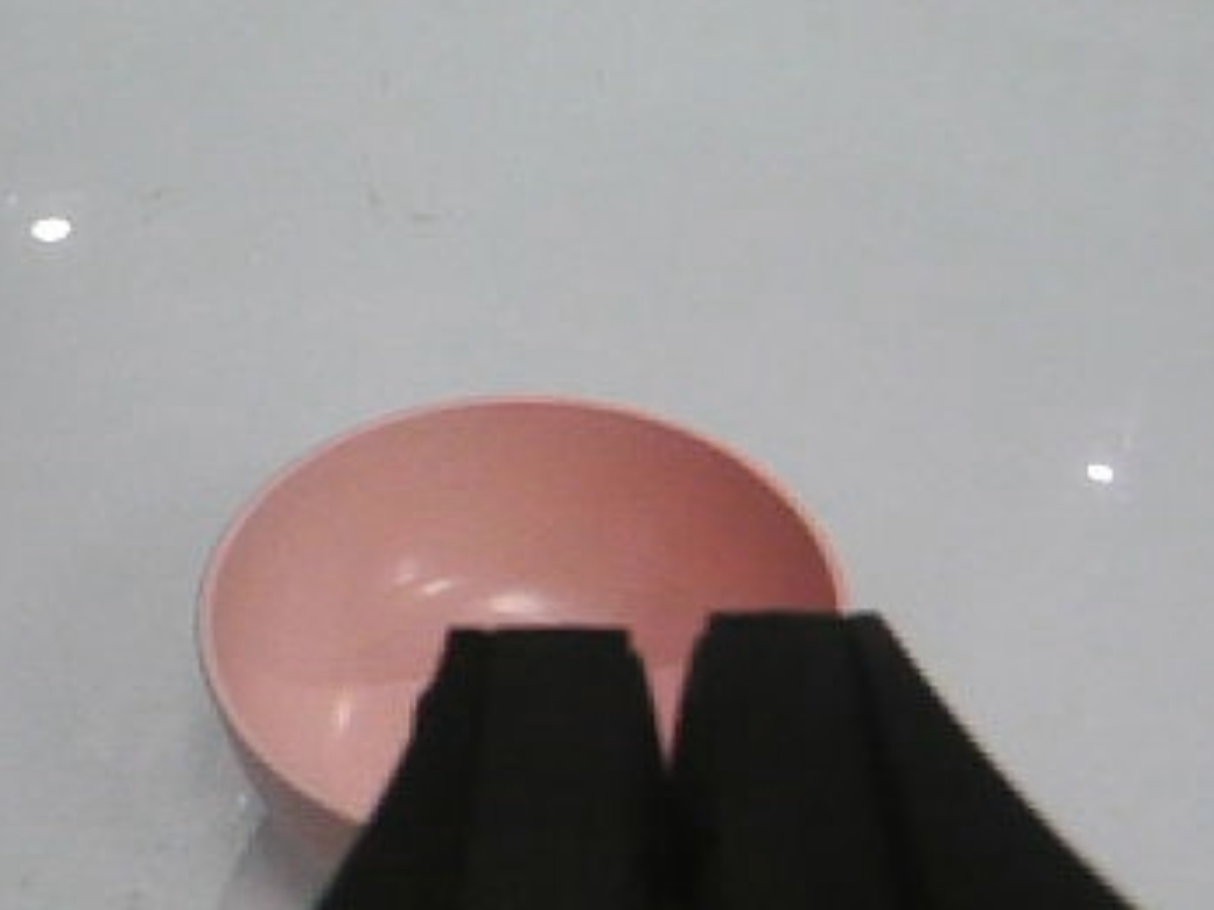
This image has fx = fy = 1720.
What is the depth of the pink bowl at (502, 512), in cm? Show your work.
Actual size ≈ 13.4 cm
Edges: (208, 668), (785, 497)
Size in the image = √((785 − 208)² + (668 − 497)²) = 602 px
Depth = focal length × actual size ÷ size in the image = 1720 × 13.4 ÷ 602 = 38.3 cm
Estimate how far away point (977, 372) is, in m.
0.55
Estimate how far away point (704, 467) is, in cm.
40.8
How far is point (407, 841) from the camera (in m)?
0.09
